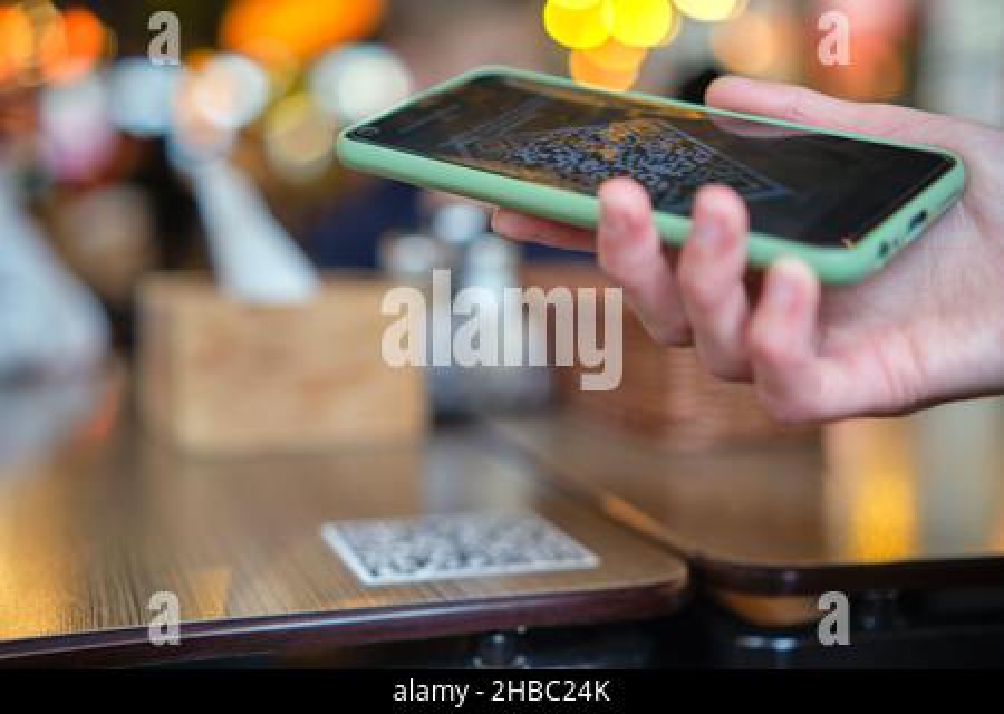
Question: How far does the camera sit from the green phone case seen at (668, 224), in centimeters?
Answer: 43.0 cm

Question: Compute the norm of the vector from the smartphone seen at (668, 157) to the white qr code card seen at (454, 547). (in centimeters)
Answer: 13.5 cm

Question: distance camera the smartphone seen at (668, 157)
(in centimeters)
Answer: 45.9 cm

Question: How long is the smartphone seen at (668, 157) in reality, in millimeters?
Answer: 156 mm

